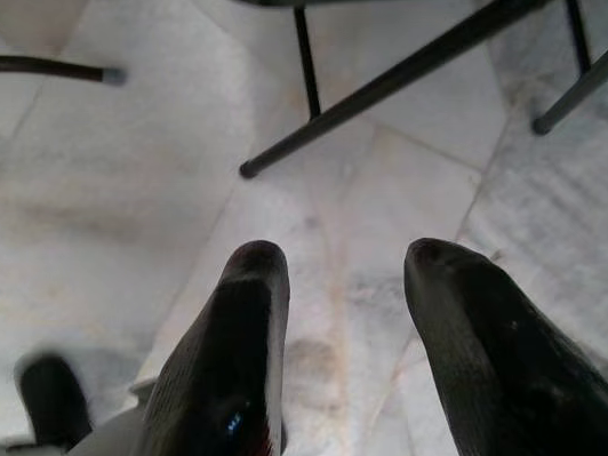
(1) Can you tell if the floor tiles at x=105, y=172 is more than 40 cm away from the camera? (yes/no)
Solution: yes
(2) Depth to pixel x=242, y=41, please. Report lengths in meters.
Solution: 0.672
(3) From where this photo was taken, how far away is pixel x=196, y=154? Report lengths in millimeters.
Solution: 662
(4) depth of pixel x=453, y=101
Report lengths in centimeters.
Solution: 67.6
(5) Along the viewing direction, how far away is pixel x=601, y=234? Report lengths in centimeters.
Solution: 67.2
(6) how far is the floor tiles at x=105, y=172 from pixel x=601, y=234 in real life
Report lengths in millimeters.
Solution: 727
